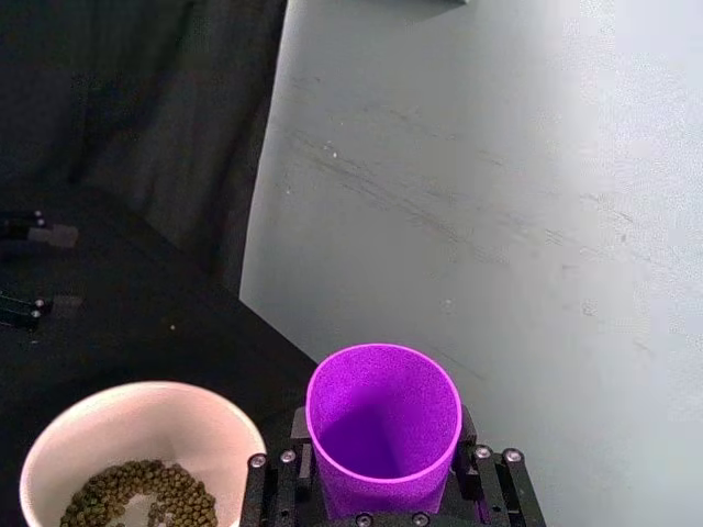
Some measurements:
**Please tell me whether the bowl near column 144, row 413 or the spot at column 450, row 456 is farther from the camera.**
The bowl near column 144, row 413, by depth.

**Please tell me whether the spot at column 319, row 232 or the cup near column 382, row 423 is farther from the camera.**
The spot at column 319, row 232, by depth.

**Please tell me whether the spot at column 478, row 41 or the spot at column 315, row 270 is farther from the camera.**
The spot at column 315, row 270, by depth.

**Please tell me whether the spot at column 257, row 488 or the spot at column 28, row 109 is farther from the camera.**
The spot at column 28, row 109, by depth.

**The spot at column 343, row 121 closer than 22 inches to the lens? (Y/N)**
N

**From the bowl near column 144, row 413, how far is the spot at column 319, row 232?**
Around 23.9 inches.

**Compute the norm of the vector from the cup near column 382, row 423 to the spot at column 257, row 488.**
Around 2.3 inches.

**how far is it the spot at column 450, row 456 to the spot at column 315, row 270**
Roughly 30.7 inches in a straight line.

